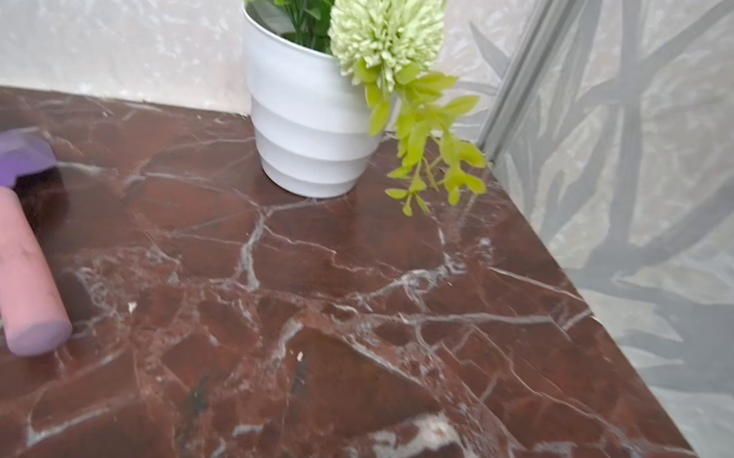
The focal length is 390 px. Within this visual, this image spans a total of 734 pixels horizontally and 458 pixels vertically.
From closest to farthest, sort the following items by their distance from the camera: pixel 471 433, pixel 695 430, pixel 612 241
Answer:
1. pixel 471 433
2. pixel 695 430
3. pixel 612 241

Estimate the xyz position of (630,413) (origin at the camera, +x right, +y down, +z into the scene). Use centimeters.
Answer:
(17.5, 11.5, 25.4)

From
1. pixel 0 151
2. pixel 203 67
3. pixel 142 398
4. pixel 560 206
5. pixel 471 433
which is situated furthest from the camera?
pixel 560 206

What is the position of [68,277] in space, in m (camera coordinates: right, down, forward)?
(-0.178, 0.027, 0.222)

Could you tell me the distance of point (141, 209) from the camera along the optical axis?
27.7 cm

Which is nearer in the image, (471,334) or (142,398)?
(142,398)

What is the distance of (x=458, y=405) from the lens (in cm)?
22.6

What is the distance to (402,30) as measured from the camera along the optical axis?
21.4 cm

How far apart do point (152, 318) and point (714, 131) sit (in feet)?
1.38

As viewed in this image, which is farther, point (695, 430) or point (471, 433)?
point (695, 430)

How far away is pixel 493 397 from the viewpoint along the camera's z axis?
0.775ft

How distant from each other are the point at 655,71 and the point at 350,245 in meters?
0.30

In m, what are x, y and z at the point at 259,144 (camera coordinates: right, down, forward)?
(-0.089, -0.063, 0.322)

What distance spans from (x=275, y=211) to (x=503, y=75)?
1.119ft

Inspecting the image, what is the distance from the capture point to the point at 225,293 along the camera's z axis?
242 mm

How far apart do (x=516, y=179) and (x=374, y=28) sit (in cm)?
35.3

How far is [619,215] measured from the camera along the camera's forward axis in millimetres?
379

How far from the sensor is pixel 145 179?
301mm

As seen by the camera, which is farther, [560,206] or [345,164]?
[560,206]

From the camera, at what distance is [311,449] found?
187 mm

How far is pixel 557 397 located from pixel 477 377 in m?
0.06

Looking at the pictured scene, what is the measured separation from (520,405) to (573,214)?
255mm

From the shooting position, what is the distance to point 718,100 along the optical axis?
1.034 feet
